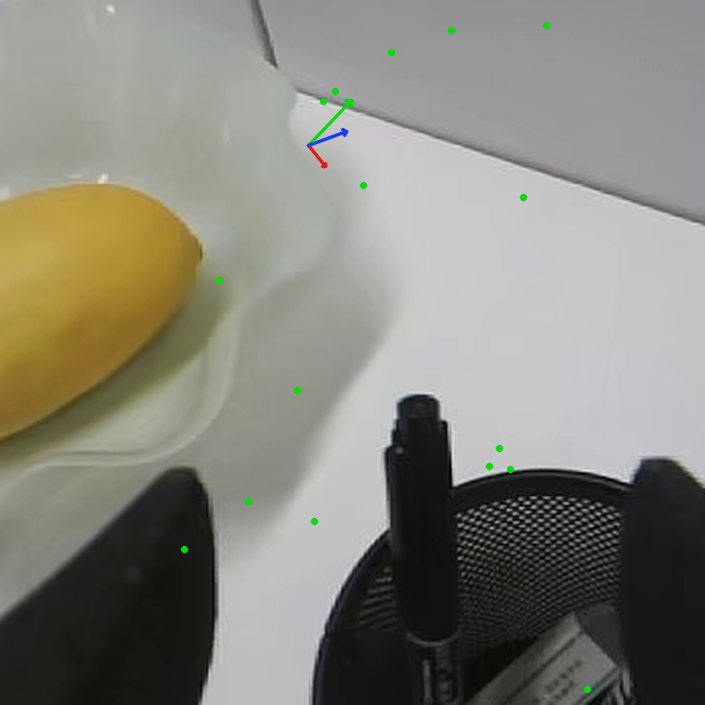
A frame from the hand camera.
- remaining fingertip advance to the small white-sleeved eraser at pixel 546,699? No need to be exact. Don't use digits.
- sixty-two millimetres
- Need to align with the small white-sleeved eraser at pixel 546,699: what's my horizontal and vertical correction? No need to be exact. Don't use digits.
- right: twenty-eight millimetres, down: eighty-six millimetres
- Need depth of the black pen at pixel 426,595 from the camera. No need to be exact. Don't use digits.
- one hundred forty-eight millimetres
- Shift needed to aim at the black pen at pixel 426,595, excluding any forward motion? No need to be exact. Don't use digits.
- right: one millimetre, down: twenty-four millimetres
